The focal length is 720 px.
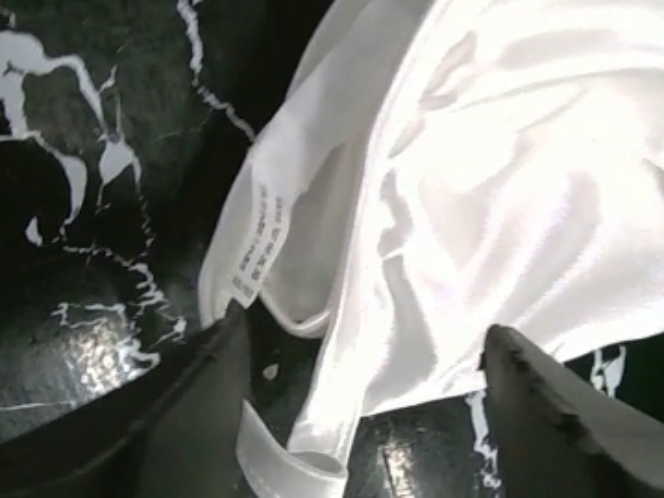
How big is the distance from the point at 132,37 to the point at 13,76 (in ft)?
0.090

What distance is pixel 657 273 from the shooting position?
204mm

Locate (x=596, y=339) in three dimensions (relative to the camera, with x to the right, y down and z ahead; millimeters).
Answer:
(78, 27, 208)

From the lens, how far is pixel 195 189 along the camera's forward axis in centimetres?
18.4

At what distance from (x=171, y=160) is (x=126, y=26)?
0.032 m

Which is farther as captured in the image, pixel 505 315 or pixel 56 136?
pixel 505 315

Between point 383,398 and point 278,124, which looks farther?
point 383,398

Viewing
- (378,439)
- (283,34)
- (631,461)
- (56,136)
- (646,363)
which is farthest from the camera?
(646,363)

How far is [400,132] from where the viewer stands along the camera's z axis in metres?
0.169

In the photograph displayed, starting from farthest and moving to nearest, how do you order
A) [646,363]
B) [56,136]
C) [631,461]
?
1. [646,363]
2. [56,136]
3. [631,461]

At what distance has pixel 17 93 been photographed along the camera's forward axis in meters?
0.158

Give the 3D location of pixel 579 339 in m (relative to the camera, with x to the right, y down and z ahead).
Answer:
(0.072, 0.026, 0.206)

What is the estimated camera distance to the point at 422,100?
0.548ft

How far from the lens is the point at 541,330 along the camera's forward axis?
0.203 m

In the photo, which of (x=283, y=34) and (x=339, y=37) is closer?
(x=339, y=37)

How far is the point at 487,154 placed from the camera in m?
0.184

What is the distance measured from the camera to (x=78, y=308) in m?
0.174

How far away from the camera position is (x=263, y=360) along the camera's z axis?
0.205m

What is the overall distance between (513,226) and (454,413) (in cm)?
8.9

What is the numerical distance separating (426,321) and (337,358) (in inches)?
1.07

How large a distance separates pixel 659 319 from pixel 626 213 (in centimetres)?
3.5

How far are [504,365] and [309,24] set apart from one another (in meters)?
0.112

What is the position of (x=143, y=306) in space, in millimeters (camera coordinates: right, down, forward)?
(-47, 14, 183)
